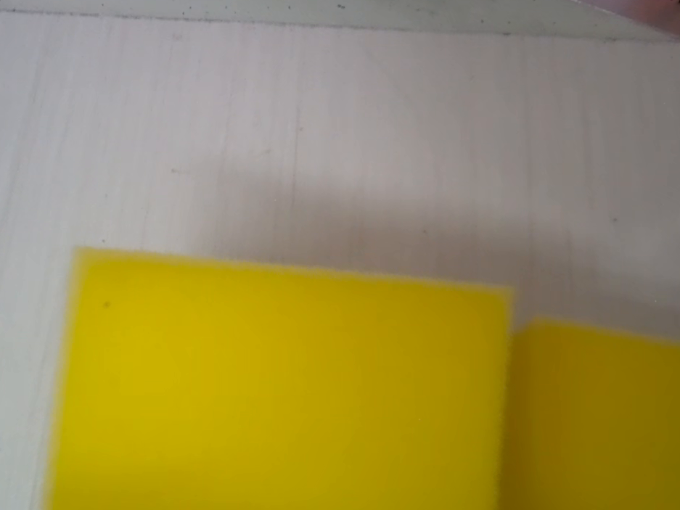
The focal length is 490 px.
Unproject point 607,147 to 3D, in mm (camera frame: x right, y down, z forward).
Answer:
(75, -27, 166)

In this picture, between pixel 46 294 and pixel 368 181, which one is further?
pixel 368 181

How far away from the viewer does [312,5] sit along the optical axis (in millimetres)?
267

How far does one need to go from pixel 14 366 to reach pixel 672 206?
0.187 metres

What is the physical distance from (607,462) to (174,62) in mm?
153

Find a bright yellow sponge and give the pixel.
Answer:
(265, 473)

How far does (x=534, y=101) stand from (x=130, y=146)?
12.2 centimetres

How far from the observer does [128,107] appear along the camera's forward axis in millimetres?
152

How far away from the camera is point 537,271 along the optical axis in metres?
0.148

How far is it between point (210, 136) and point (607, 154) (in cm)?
11.6

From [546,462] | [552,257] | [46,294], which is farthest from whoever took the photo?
[552,257]

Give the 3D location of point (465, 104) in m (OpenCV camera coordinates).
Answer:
(0.035, -0.040, 0.166)

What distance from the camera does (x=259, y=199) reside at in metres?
0.145

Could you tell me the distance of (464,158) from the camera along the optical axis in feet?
0.521

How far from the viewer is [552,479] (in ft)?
0.329

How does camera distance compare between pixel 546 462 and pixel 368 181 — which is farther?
pixel 368 181

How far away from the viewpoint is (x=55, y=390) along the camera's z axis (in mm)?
114

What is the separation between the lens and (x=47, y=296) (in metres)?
0.124
